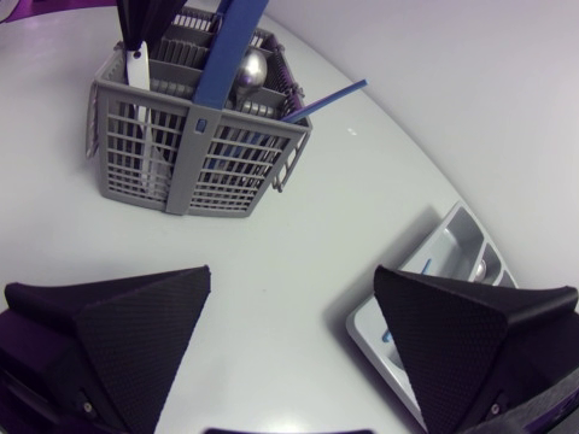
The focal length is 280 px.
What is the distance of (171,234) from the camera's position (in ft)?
0.719

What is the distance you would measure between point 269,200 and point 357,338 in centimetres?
16.6

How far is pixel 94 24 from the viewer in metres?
0.342

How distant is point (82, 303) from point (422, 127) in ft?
2.507

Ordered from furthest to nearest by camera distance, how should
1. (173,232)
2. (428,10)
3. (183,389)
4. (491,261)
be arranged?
(428,10)
(491,261)
(173,232)
(183,389)

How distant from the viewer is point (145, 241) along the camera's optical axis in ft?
0.666

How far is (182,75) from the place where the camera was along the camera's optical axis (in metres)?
0.185

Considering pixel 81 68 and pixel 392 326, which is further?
pixel 81 68

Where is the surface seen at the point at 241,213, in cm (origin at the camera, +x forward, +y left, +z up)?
(25.7, 4.5, 0.3)

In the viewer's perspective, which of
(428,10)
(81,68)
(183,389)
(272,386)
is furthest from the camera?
(428,10)

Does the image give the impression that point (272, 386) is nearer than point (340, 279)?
Yes

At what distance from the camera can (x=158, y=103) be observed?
0.142 meters

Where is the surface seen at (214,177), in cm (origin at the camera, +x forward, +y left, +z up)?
(21.0, 6.0, 3.1)

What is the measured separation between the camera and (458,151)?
1.956ft

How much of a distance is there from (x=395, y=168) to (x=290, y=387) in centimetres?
43.2

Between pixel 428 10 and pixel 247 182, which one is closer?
pixel 247 182

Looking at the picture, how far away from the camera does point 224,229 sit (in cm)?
24.8

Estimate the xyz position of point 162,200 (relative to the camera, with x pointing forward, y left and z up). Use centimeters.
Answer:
(21.8, 10.9, 1.3)

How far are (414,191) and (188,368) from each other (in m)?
0.468

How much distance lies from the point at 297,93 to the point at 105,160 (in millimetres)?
164

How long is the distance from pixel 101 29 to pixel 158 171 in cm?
44.5

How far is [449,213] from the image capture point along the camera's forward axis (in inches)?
14.61

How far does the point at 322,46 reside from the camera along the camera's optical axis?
2.459 feet
